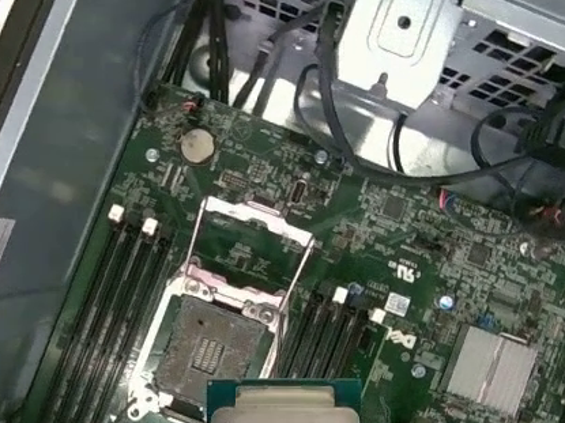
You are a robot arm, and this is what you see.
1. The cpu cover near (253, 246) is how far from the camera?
32.1 centimetres.
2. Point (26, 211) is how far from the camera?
22.0 centimetres.
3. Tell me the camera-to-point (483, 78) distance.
31.5 centimetres.
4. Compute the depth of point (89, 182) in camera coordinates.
28.5 centimetres.
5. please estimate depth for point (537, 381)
32.7 centimetres.
